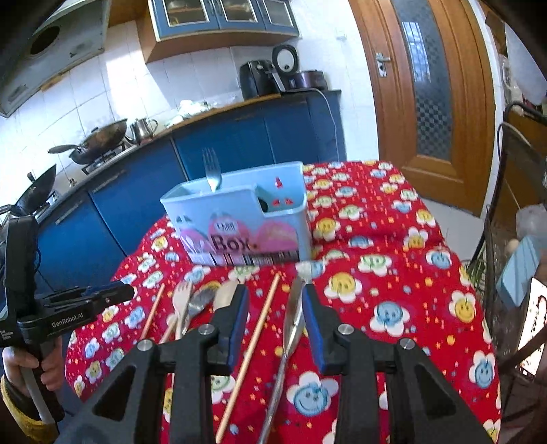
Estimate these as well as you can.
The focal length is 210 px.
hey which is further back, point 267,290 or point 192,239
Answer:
point 192,239
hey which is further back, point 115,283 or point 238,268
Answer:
point 238,268
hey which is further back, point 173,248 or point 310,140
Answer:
point 310,140
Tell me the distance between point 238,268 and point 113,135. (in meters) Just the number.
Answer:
0.861
